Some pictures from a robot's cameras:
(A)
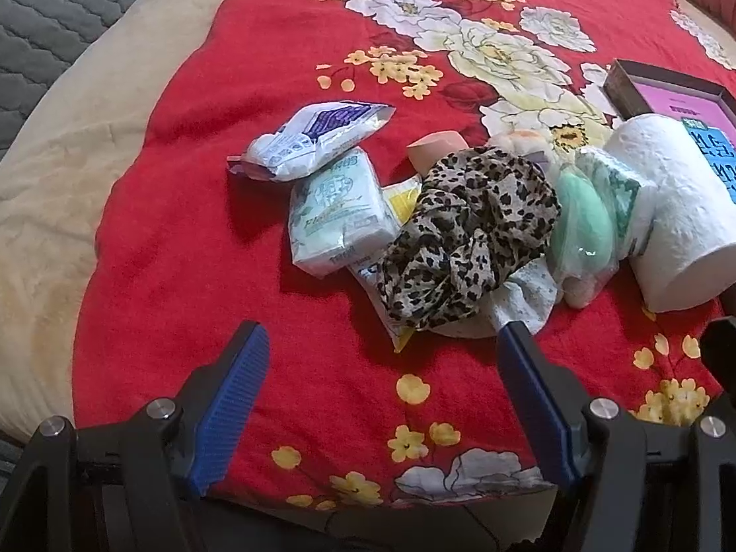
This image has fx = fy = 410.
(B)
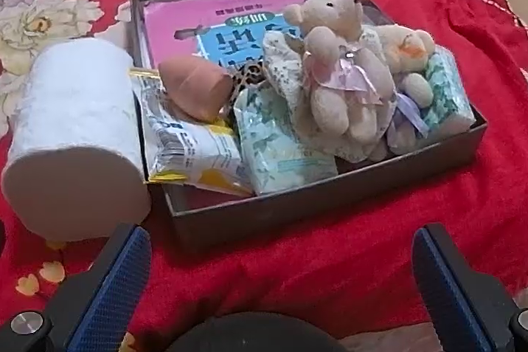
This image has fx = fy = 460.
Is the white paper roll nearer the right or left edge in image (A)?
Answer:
right
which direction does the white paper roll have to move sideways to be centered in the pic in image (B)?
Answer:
right
